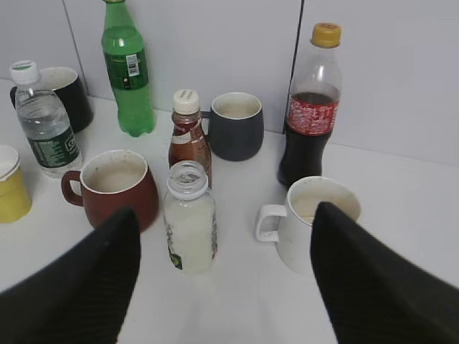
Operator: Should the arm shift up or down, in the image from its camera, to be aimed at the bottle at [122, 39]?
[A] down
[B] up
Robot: [B]
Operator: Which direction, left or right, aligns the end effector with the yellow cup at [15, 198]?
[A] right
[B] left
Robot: [B]
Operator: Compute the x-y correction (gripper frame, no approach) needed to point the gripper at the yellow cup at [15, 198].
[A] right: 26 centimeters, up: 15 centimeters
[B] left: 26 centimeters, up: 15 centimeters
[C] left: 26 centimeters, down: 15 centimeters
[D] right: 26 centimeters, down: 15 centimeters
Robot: [C]
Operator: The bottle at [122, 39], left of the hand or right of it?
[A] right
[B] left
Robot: [B]
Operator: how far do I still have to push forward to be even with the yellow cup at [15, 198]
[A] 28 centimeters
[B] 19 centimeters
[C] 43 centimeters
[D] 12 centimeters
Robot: [A]
